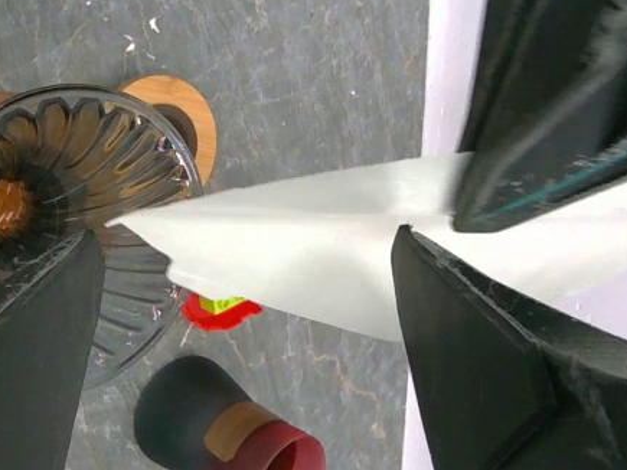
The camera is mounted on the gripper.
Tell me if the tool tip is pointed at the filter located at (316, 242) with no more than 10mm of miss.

No

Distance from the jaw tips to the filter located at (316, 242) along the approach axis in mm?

Approx. 8mm

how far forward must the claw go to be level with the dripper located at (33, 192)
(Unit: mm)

Approx. 83mm

